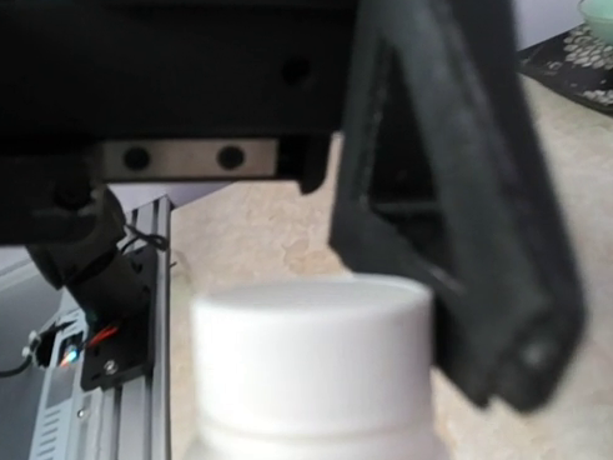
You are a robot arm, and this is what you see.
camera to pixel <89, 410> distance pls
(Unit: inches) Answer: approximately 20.0 in
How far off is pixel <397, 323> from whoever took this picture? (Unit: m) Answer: approximately 0.063 m
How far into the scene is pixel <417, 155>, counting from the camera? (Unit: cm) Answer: approximately 10.5 cm
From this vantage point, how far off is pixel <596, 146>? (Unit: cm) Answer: approximately 55.3 cm
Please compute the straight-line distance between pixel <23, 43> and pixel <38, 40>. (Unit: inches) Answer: approximately 0.1 in
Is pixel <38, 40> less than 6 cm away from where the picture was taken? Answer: no
